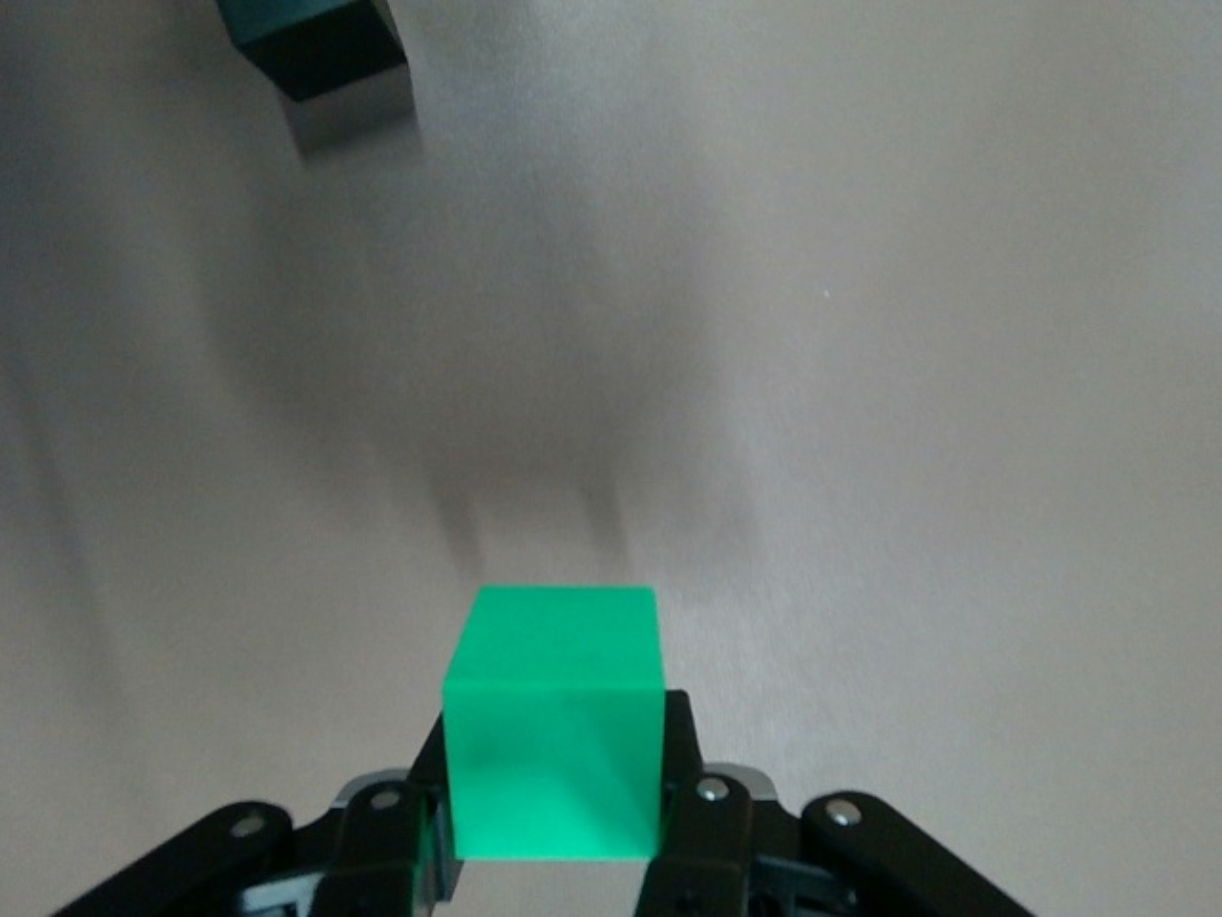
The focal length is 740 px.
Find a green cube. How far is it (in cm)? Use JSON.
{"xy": [554, 738], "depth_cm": 11.3}
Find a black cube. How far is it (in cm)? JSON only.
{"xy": [316, 58], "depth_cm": 18.9}
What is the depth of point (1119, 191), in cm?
21.1
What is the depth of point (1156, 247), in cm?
21.3
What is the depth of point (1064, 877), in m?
0.231
